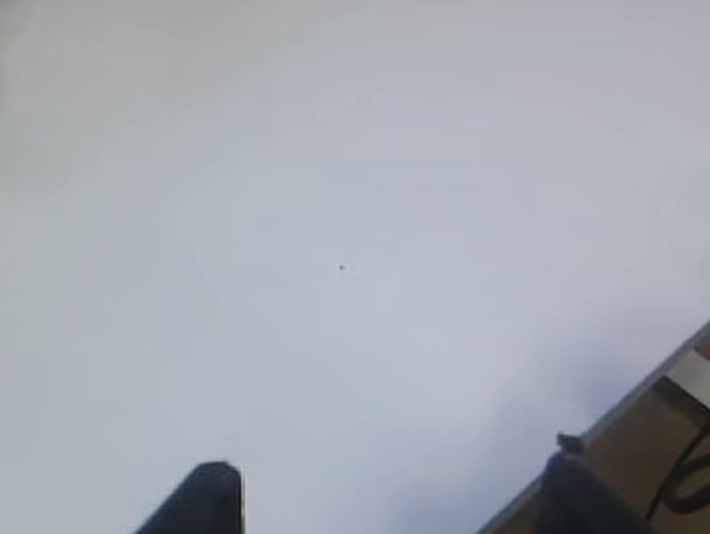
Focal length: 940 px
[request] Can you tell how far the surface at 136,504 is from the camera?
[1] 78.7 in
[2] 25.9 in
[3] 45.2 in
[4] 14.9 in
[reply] [4] 14.9 in
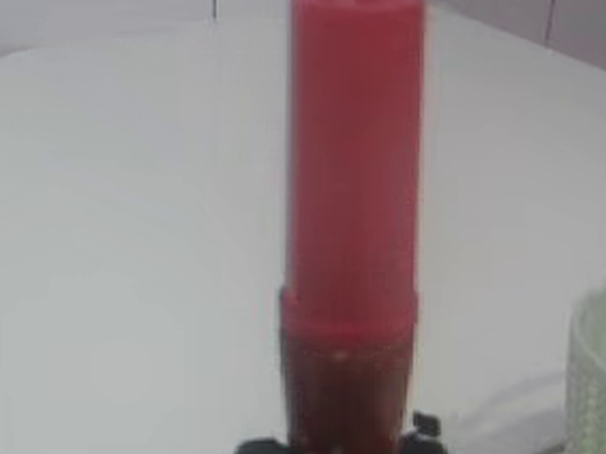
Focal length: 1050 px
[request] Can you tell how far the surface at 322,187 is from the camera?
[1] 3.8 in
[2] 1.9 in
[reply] [1] 3.8 in
